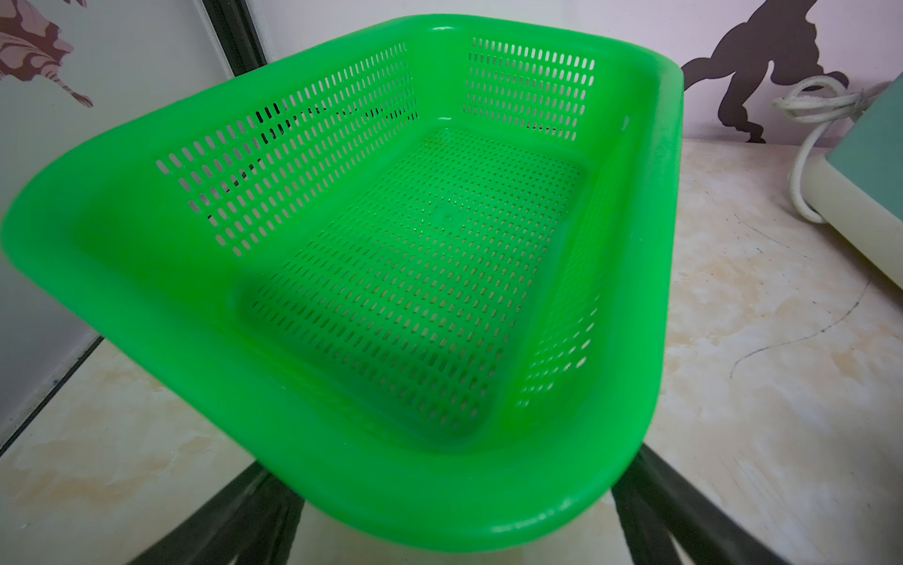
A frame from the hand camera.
(1) how much distance between gripper fingers and the green basket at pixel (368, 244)
Answer in inches. Leave out the unit.
Solution: 6.8
